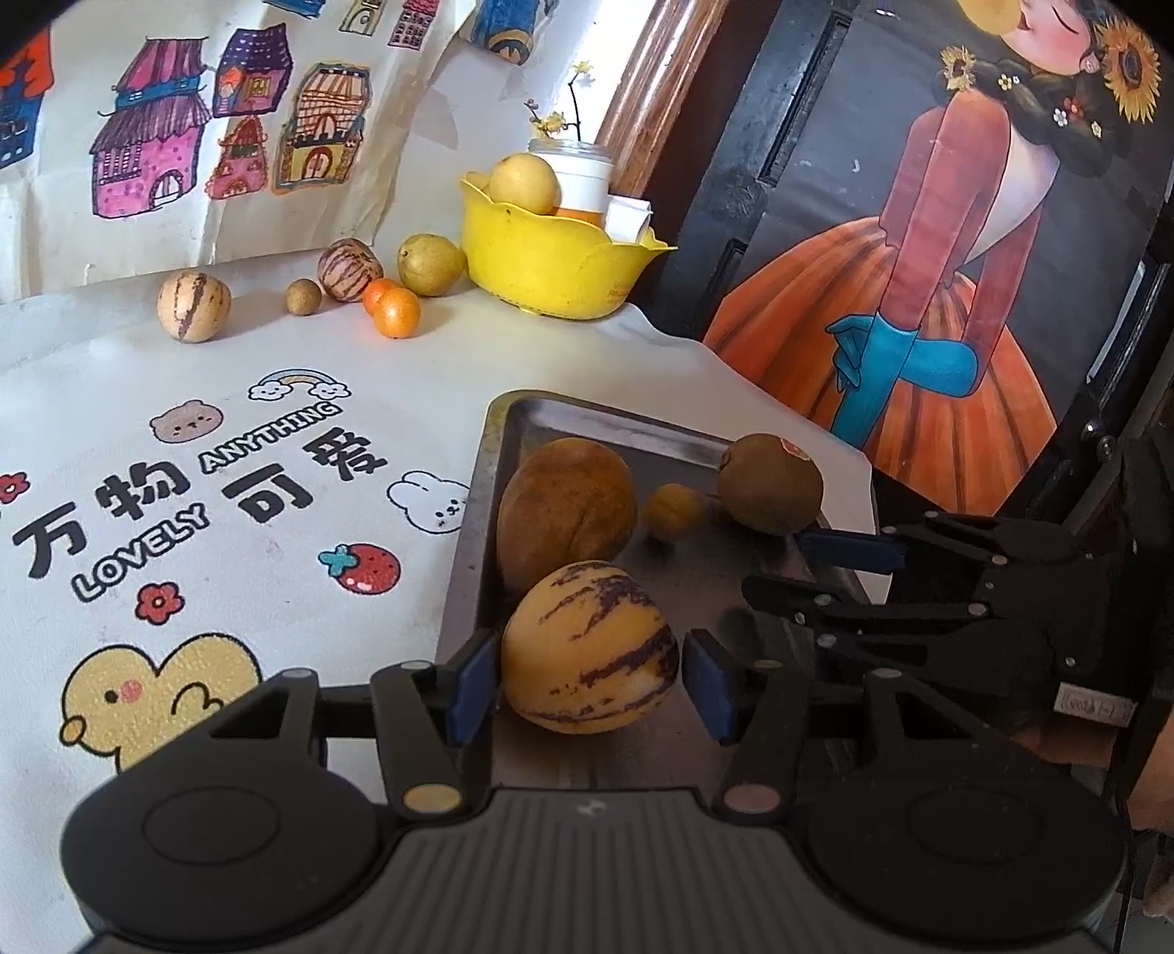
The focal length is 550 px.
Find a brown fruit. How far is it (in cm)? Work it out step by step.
Position in the image: (569, 505)
Edges: (496, 533), (631, 481)
Apparent span = sqrt((631 - 496)**2 + (533 - 481)**2) = 145 px
Actual span ~ 5.5 cm
Distance = focal length * actual span / apparent span = 550 * 5.5 / 145 = 20.9 cm
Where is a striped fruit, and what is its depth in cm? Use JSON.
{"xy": [588, 650], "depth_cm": 13.5}
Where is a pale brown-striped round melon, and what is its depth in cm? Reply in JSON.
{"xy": [193, 303], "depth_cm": 23.0}
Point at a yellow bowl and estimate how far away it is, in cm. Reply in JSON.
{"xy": [540, 263], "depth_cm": 41.7}
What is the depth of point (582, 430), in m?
0.326
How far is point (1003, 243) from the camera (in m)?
0.559
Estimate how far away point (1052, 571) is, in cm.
16.2
